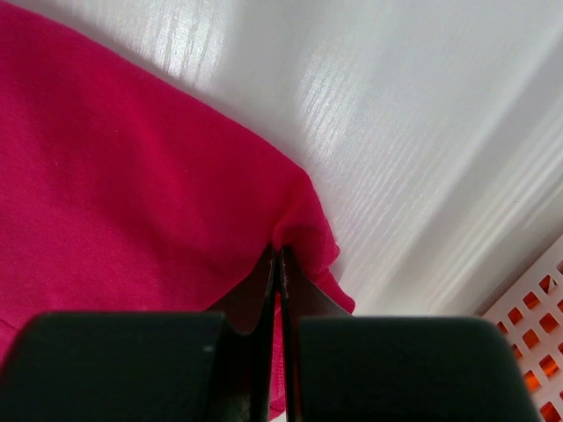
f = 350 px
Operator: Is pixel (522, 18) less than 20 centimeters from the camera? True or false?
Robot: true
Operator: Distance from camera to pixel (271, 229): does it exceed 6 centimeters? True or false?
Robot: true
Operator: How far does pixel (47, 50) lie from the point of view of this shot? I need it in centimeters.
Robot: 10.2 centimeters
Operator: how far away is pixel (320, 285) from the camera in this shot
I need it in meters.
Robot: 0.157 meters
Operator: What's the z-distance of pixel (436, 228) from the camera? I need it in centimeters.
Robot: 15.6 centimeters
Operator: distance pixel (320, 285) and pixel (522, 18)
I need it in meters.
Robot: 0.124 meters
